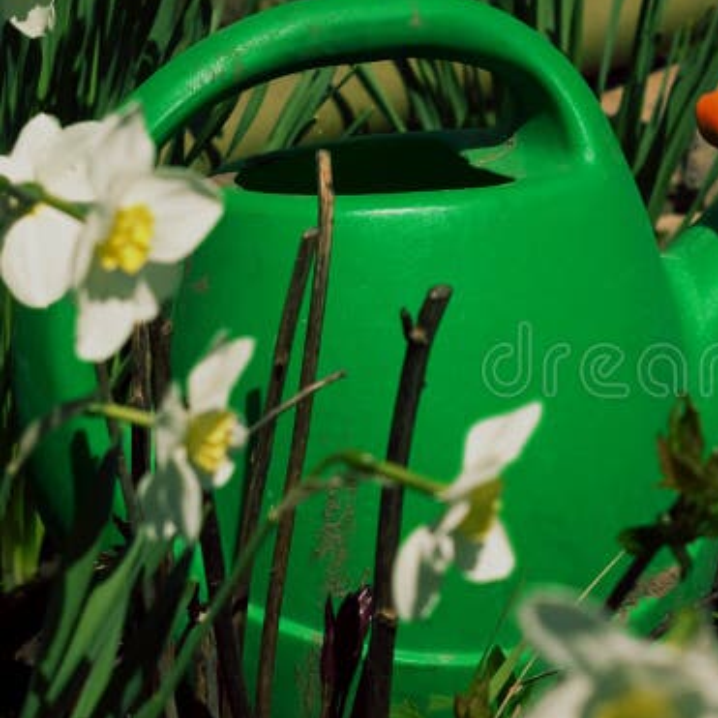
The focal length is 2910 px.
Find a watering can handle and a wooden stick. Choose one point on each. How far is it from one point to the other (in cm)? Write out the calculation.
Watering can handle: pixel (382, 39), depth: about 124.3 cm
Wooden stick: pixel (297, 446), depth: about 112.7 cm
Gap across the image: about 17.0 cm
Depth gap = 124.3 - 112.7 = 11.6 cm
Total distance = sqrt(gap across the image^2 + depth gap^2) = sqrt(17.0^2 + 11.6^2) = 20.6 cm
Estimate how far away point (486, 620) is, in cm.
126.7
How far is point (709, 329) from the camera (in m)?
1.324
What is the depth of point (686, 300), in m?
1.324
